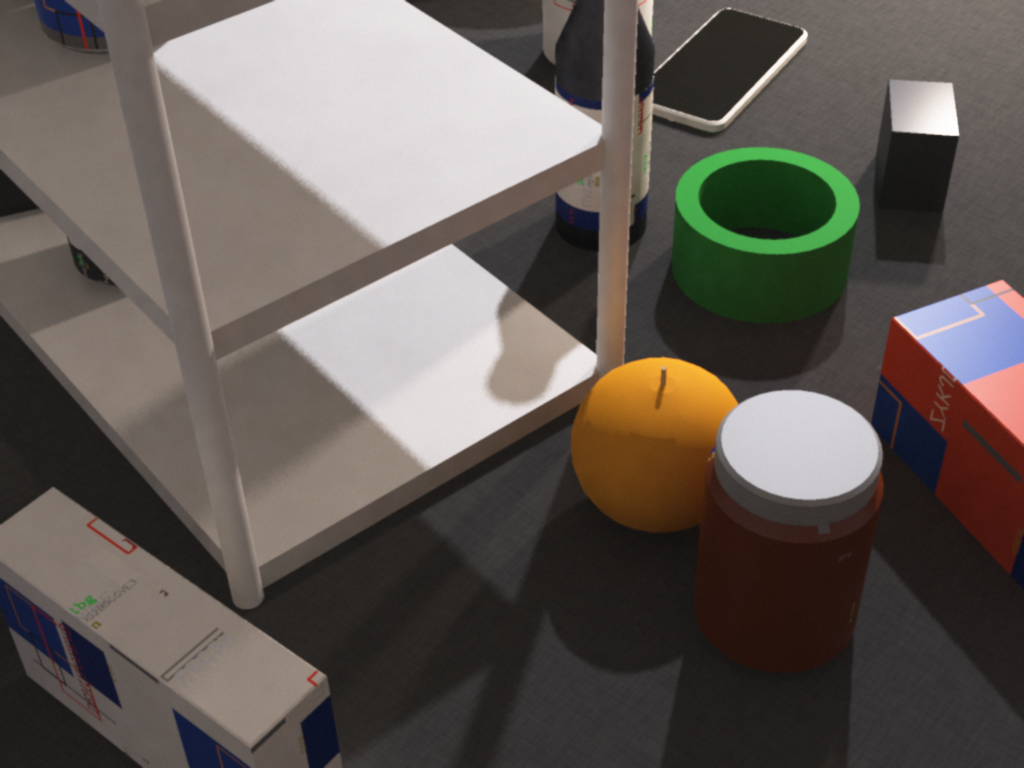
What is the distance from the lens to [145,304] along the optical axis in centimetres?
62.5

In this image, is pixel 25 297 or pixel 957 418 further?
pixel 25 297

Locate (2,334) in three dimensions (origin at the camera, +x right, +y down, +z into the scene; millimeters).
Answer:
(-283, -28, 843)

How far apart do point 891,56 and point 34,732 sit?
2.345 feet

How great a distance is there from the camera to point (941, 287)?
2.812ft

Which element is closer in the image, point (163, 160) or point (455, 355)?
point (163, 160)

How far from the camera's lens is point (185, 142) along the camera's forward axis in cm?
69.8

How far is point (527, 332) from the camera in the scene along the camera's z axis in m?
0.812

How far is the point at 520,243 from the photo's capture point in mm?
895

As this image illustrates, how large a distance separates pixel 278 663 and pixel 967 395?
334 mm

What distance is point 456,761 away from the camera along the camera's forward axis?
0.634 meters

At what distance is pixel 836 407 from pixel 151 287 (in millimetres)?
286

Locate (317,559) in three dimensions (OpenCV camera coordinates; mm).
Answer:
(-92, 83, 717)

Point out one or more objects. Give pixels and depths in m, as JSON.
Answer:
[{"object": "block", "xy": [916, 145], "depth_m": 0.880}, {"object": "jar", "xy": [787, 530], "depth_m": 0.600}]

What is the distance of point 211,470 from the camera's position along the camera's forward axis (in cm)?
63.5

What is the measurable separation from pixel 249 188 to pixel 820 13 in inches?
22.28

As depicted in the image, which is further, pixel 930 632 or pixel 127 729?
pixel 930 632

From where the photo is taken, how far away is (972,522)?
0.716m
